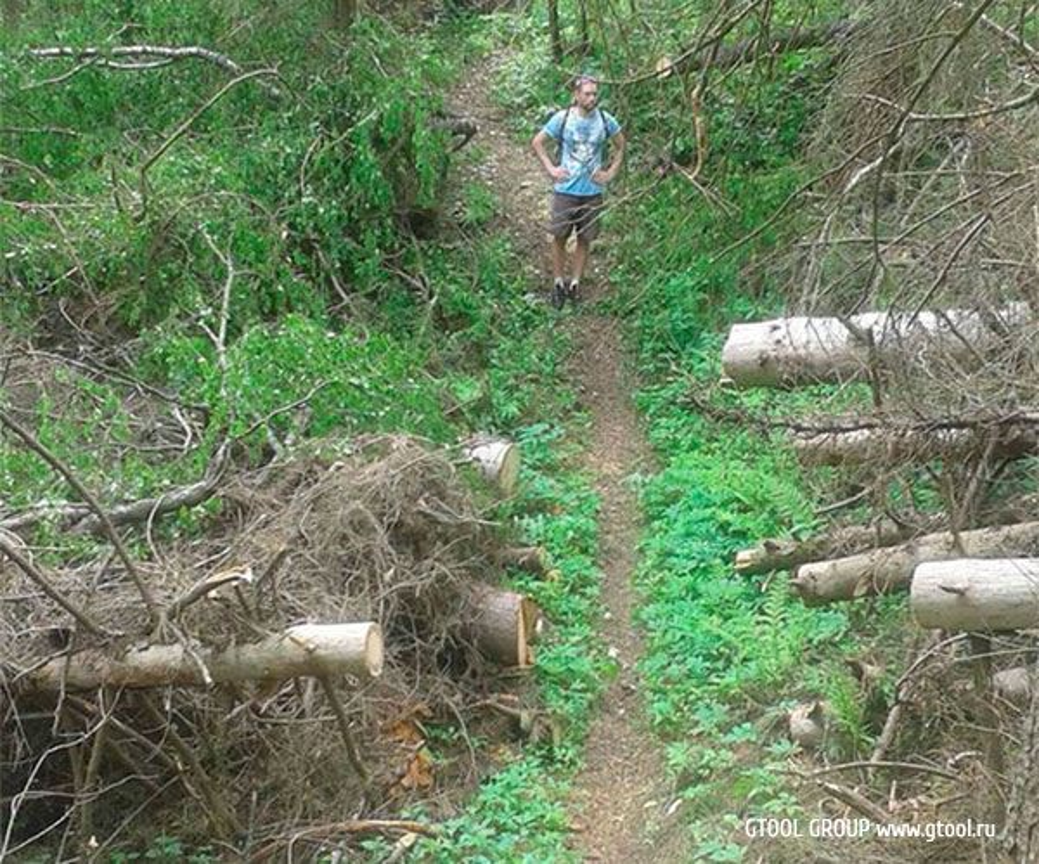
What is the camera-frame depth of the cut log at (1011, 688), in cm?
539.8
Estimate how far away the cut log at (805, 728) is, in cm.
623.8
